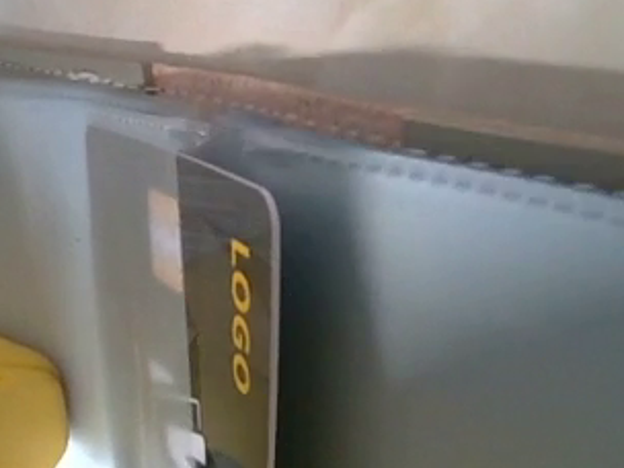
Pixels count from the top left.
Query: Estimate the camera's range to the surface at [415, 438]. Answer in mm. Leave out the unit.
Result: 75
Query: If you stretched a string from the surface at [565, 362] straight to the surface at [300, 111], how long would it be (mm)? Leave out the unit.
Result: 40
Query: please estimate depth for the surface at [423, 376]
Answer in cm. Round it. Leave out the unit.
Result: 7
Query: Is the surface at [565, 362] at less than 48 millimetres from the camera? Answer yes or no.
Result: no
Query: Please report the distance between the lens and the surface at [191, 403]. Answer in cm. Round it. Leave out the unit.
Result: 10
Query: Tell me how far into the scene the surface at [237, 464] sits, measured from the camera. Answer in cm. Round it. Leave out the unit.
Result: 9
